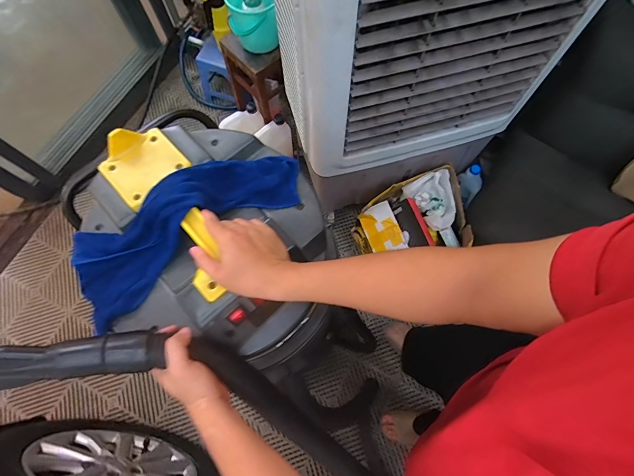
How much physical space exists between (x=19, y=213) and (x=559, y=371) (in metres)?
2.005

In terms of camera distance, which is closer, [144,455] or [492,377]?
[492,377]

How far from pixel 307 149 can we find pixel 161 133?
23.81 inches

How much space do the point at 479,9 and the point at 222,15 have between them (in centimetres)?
104.1

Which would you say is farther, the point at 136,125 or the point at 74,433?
the point at 136,125

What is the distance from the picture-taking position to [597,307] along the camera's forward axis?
0.723 feet

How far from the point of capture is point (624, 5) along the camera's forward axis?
3.392ft

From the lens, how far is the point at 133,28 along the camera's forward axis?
1.603 metres

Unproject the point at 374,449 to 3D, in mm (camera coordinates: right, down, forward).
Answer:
(215, 793, 1257)

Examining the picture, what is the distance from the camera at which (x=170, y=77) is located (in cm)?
175.8

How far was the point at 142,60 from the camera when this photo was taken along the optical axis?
1.662 m

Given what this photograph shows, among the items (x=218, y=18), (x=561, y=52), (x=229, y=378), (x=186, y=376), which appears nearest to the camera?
(x=186, y=376)

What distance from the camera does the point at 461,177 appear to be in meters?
1.415

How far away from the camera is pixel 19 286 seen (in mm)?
1431

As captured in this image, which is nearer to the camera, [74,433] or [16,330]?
[74,433]

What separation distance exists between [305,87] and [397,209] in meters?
0.610

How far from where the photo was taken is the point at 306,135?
1.017 m

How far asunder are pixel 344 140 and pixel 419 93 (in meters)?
0.230

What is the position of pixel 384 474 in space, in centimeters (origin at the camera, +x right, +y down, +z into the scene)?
(24.7, 86.6, 122.5)

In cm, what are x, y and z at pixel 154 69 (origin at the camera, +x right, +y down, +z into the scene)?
(-81.5, -84.4, 167.8)

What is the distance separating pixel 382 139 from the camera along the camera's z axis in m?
1.021

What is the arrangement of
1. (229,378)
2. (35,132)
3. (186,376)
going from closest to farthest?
(186,376), (229,378), (35,132)

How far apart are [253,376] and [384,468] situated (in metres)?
1.025
